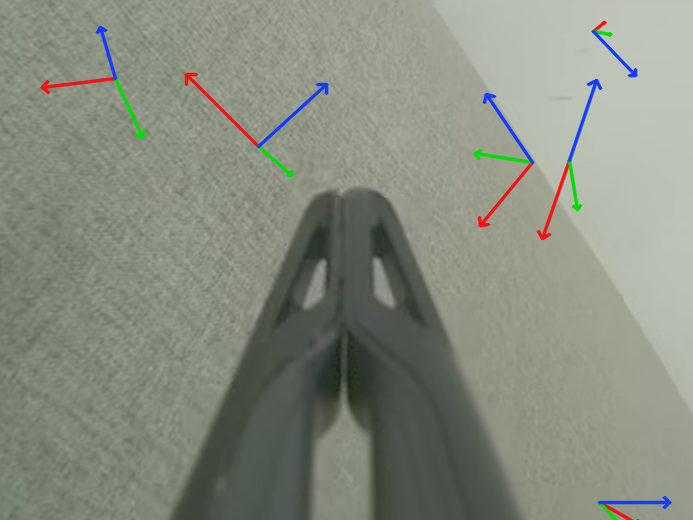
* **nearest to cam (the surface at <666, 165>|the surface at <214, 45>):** the surface at <214, 45>
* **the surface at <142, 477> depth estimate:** 6.7 in
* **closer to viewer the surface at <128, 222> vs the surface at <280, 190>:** the surface at <128, 222>
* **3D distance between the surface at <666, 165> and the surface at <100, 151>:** 23.2 in
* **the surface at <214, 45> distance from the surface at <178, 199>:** 2.7 in
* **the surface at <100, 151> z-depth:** 7.5 in
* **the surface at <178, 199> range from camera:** 8.2 in
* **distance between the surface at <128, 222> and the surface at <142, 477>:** 2.5 in
